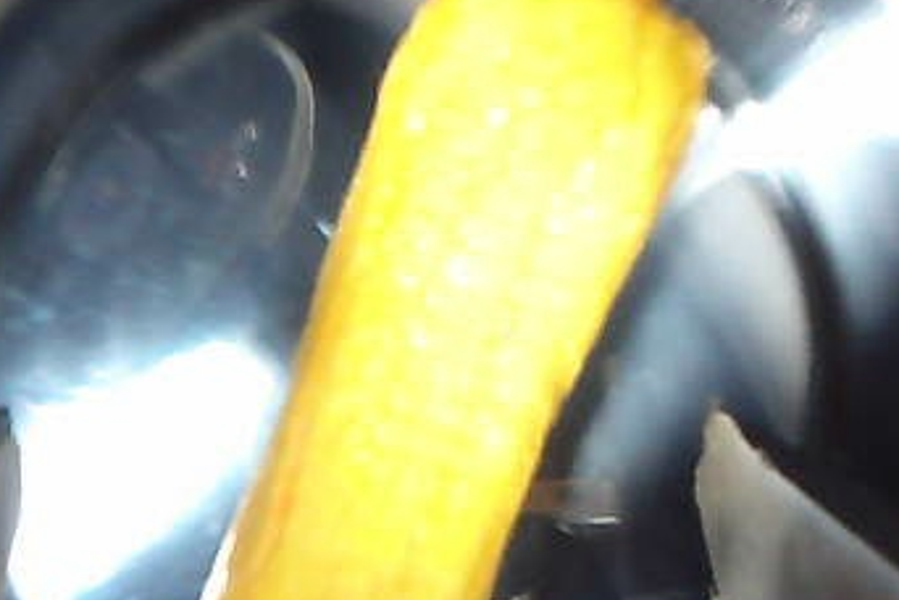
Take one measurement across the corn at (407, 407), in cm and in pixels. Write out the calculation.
Real span ≈ 3.0 cm
Endpoints: (295, 370), (539, 452)
Apparent span = sqrt((539 - 295)^2 + (452 - 370)^2) = 257 px
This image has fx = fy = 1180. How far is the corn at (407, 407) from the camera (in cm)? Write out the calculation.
Depth = focal length * real span / apparent span = 1180 * 3.0 / 257 = 13.8 cm
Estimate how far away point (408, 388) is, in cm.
13.2
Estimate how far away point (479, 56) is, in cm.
13.6
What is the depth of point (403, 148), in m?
0.14
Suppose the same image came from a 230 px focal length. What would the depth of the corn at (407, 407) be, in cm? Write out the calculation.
Depth = focal length * real span / apparent span = 230 * 3.0 / 257 = 2.7 cm
